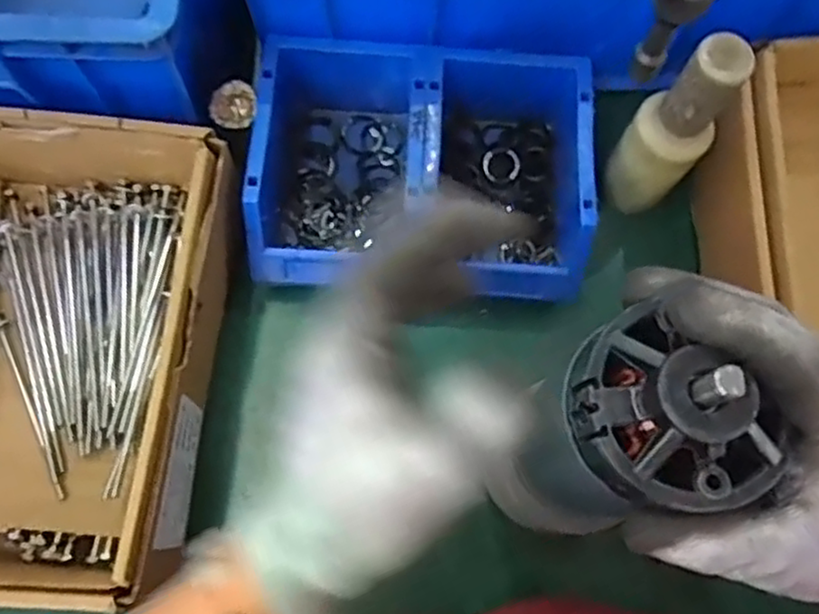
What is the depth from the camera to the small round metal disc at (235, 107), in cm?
45.0
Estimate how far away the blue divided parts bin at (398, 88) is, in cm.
47.1
